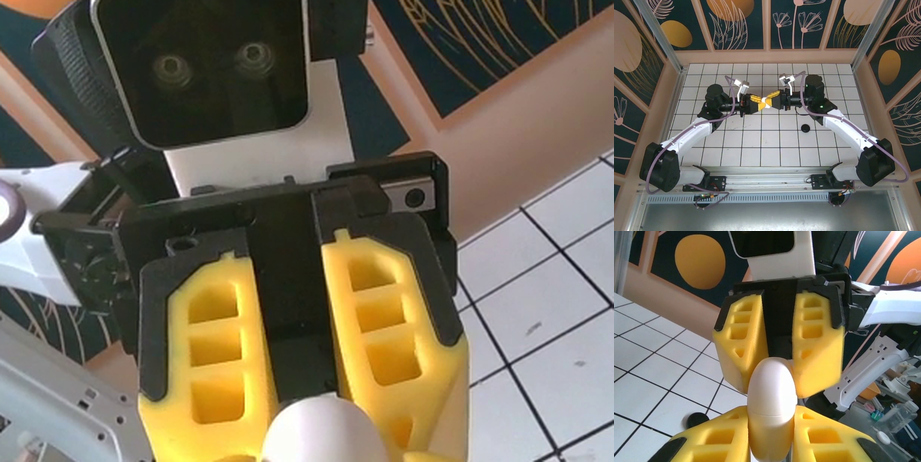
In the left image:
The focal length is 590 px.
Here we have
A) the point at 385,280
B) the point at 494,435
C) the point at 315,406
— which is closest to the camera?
the point at 315,406

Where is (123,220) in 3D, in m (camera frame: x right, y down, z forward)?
(-0.048, -0.003, 0.158)

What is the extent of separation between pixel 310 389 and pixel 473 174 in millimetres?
604

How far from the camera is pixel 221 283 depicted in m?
0.14

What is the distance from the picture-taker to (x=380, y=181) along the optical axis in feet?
0.58

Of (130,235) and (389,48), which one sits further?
(389,48)

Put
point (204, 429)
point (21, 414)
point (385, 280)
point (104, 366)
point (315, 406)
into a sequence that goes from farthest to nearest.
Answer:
point (104, 366) → point (21, 414) → point (385, 280) → point (204, 429) → point (315, 406)

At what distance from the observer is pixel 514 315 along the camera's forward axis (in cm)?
54.9

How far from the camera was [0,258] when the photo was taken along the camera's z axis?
0.30 m

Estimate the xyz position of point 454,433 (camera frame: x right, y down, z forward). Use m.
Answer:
(0.029, 0.040, 0.114)

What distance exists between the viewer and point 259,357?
12.0cm

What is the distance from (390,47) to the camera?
2.199ft

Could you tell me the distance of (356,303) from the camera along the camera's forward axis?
0.426ft

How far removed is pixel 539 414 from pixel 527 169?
366mm

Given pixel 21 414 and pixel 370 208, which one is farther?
pixel 21 414

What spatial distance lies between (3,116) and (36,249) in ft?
1.50

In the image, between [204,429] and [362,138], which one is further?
[362,138]

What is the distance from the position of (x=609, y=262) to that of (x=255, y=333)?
0.49m

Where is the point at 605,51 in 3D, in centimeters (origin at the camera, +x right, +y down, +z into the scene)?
(34.5, -20.6, 68.6)

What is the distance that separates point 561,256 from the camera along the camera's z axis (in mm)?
572

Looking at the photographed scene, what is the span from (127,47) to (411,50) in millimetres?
590

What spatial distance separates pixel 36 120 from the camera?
67.4 centimetres

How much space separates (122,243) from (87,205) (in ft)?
0.43
